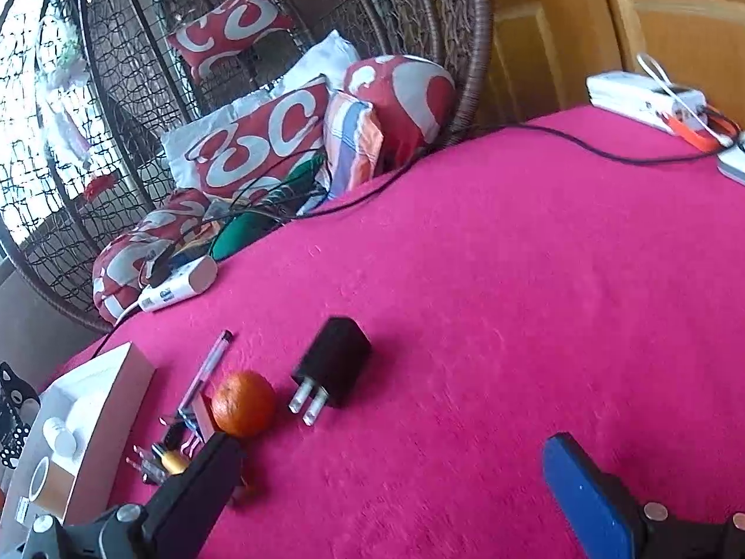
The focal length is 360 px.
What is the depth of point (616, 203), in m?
0.210
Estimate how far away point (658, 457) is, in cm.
10.6
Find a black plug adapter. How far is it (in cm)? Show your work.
Position in the image: (331, 365)
Endpoints: (304, 355), (352, 387)
Size in pixels = √((352 − 304)² + (387 − 355)²) = 58 px
Real size ≈ 3.1 cm
Distance from the camera = focal length × real size / size in pixels = 360 × 3.1 / 58 = 19.2 cm
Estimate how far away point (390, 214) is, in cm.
32.2
